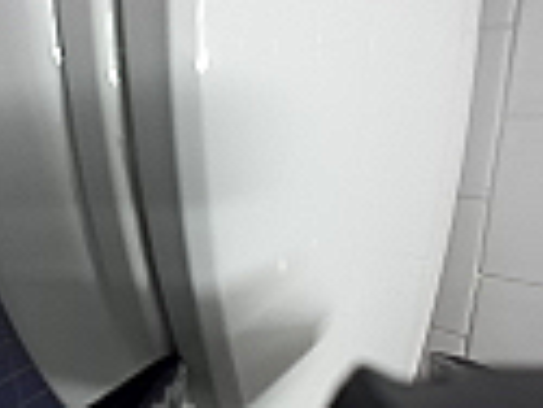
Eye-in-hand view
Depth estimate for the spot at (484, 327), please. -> ~45.1 cm
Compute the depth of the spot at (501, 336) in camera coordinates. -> ~45.4 cm
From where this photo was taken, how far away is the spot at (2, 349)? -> ~47.8 cm
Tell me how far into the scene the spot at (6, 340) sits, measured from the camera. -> ~48.2 cm
